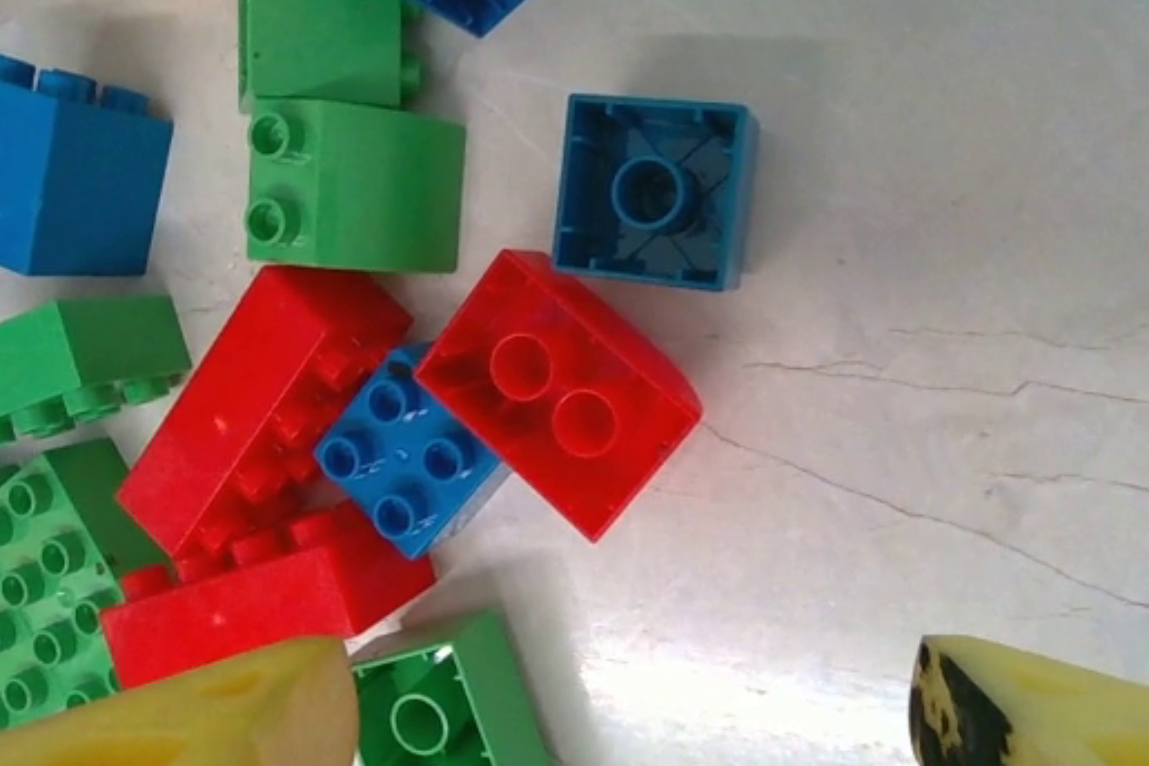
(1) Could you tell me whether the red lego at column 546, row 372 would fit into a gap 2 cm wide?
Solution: No
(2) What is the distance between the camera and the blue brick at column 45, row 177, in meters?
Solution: 0.182 m, roughly.
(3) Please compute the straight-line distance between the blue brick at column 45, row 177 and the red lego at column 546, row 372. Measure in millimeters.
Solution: They're about 115 mm apart.
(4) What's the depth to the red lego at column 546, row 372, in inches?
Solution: 6.5 in from the camera.
